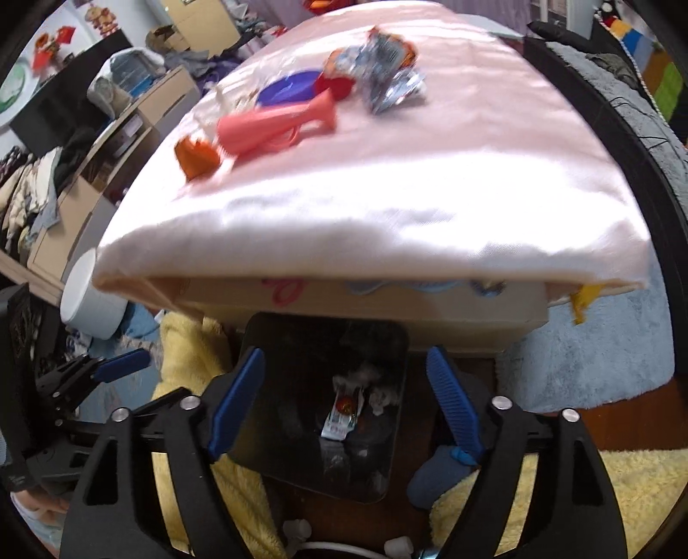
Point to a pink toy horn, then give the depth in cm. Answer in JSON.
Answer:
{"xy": [275, 124], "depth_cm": 16.5}

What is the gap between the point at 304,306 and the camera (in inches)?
11.66

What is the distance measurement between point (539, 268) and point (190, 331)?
55.5 cm

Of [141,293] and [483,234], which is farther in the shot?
[141,293]

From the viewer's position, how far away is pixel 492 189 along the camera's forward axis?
11.0 centimetres

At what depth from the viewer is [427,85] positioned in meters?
0.172

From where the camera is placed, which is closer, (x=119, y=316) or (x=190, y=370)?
(x=190, y=370)

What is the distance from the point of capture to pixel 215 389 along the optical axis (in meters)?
0.084

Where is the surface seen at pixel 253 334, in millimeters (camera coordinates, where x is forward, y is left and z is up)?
(307, 109, -63)

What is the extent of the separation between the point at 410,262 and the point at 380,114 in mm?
123

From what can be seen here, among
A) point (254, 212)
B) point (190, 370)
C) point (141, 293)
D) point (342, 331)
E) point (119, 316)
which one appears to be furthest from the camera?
point (119, 316)

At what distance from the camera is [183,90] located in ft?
3.693

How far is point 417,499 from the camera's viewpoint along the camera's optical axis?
0.995ft

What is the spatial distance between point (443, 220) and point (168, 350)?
574 mm

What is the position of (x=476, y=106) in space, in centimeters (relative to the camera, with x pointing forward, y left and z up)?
(14.5, -9.8, 13.0)

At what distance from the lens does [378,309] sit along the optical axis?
272 millimetres

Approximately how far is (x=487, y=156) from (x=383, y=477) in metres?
0.272

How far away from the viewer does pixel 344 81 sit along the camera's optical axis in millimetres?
180

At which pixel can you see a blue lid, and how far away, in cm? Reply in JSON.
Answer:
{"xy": [288, 88], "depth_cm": 23.8}

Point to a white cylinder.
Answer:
(90, 292)
